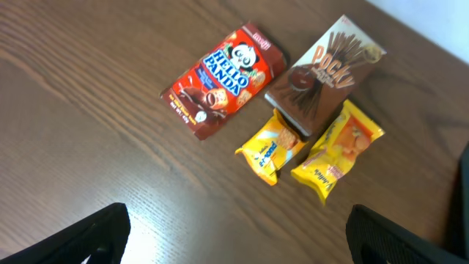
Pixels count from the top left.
Query: In a 180-degree rotated copy of this photo, is the gripper to the right of the yellow packet located at [354, 131]?
A) no
B) yes
Result: B)
Query: For a person standing where the camera is and facing the same way, which hand, left or right, is nearer to the yellow packet located at [354, 131]?
A) right
B) left
Result: A)
